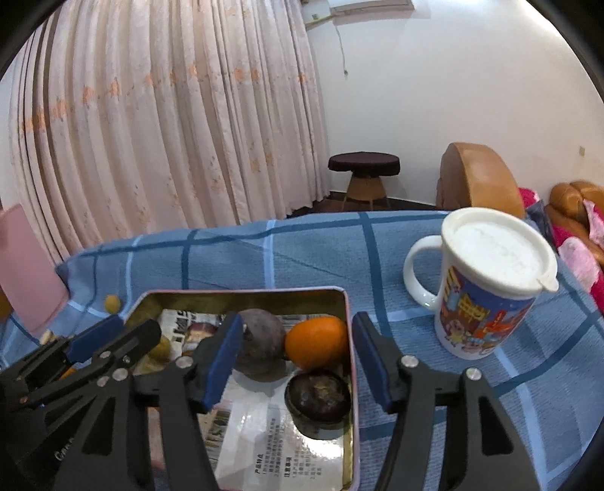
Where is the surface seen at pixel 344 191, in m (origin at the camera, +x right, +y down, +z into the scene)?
(0.549, -0.737, 2.438)

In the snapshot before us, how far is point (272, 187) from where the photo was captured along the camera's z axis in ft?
5.836

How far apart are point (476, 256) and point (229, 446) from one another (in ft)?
0.662

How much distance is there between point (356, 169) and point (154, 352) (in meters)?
1.856

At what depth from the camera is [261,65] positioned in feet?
4.252

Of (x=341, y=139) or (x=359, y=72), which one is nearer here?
(x=359, y=72)

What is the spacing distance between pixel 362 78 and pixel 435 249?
237.2cm

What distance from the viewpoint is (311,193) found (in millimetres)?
2237

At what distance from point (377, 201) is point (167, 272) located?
195.0 centimetres

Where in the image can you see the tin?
(349, 340)

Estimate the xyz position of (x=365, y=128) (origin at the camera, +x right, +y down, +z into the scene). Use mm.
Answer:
(712, -1308, 1981)

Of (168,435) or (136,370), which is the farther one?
(136,370)

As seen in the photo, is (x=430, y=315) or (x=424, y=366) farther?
(x=430, y=315)

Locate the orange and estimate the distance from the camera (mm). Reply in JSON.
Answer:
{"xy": [317, 348], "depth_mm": 142}

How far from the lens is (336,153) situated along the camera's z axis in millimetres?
2293

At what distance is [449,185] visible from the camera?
114.2cm

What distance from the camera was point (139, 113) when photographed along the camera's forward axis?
80.2 cm

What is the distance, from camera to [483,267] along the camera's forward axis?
9.9 centimetres

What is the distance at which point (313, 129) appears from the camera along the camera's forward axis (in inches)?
78.56
